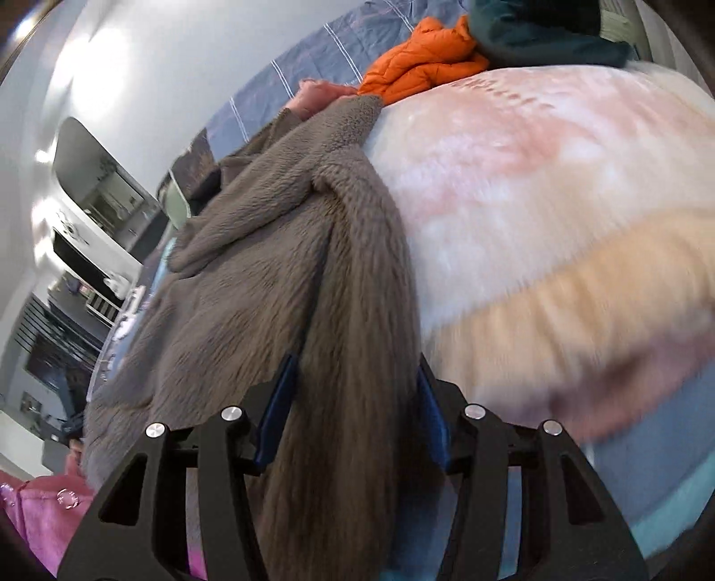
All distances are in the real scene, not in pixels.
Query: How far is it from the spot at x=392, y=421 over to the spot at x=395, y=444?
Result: 0.9 cm.
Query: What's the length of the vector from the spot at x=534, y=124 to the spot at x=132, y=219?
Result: 443.9 cm.
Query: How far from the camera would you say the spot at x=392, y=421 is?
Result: 8.7 cm.
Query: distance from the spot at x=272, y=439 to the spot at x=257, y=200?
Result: 24.6 cm.
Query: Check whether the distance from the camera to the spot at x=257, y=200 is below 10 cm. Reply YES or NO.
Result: NO.
